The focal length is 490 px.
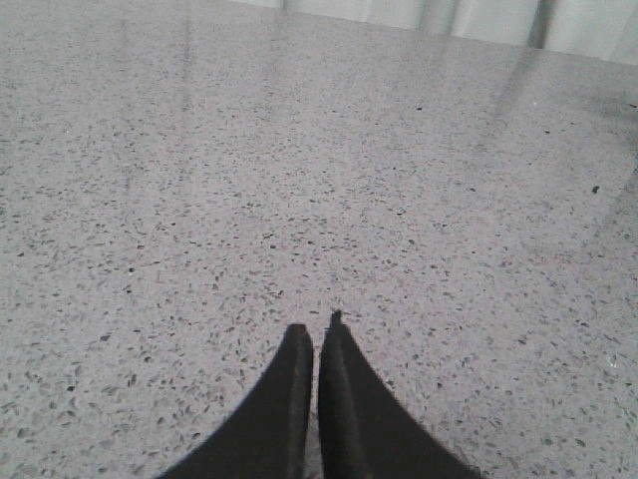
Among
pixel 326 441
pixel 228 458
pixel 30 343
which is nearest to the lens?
pixel 228 458

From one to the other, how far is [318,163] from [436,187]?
0.068 m

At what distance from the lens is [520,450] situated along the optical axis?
152 millimetres

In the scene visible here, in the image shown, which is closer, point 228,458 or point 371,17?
point 228,458

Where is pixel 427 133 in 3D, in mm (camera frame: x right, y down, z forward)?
(74, -60, 339)

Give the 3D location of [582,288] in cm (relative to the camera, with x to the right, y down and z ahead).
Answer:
(11.8, 3.1, 22.3)

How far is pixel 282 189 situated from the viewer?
0.252 m

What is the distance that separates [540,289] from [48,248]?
204mm

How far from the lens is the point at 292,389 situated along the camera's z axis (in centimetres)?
8.3

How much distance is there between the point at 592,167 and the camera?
33.4cm

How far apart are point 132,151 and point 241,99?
102 mm

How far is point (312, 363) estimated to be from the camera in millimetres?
94

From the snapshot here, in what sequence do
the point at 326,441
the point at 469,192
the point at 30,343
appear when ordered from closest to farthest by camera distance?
the point at 326,441 → the point at 30,343 → the point at 469,192

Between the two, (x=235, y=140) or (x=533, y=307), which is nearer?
(x=533, y=307)

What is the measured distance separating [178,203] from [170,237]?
0.084ft

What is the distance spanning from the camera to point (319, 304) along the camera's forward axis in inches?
7.43

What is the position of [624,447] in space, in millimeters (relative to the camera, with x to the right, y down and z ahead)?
(98, 73, 158)

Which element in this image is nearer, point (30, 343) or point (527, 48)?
point (30, 343)

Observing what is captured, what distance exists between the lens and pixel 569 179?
12.32 inches

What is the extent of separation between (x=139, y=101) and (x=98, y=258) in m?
0.152

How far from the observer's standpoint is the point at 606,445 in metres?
0.158

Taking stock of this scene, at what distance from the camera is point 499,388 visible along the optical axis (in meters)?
0.170

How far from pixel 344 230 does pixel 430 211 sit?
53 millimetres
